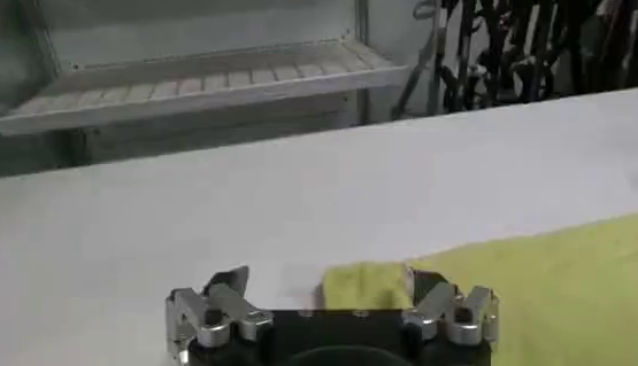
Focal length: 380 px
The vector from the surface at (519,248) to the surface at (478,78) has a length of 87.6 cm.
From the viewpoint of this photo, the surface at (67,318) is 22.5 cm away.
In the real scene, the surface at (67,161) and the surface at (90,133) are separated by 11.0 cm, point to point.
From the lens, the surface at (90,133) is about 111.1 cm away.
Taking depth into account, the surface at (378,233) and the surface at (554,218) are 13.3 cm apart.
